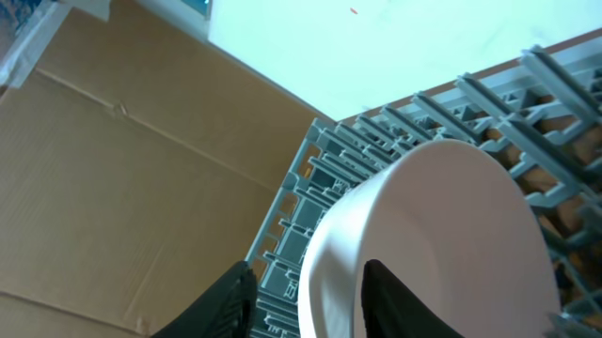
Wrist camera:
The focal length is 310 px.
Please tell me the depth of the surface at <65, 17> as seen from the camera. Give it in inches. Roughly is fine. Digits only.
22
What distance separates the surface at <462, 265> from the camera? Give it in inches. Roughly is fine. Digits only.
6
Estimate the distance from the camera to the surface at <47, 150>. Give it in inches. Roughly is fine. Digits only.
22
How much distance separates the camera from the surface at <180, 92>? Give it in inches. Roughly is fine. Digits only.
25
